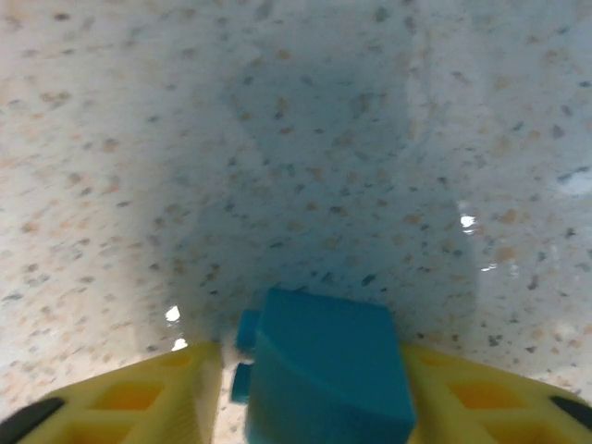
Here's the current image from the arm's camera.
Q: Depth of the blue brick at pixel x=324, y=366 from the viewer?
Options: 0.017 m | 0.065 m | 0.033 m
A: 0.065 m
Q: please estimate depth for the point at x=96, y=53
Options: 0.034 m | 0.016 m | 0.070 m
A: 0.070 m
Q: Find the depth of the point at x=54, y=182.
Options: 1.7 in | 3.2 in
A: 3.2 in
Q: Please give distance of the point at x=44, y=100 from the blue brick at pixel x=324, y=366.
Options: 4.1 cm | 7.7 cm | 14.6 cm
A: 7.7 cm
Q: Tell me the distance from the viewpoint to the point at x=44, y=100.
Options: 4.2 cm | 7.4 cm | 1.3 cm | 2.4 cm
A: 7.4 cm
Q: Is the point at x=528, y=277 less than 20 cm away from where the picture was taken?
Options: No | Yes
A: Yes
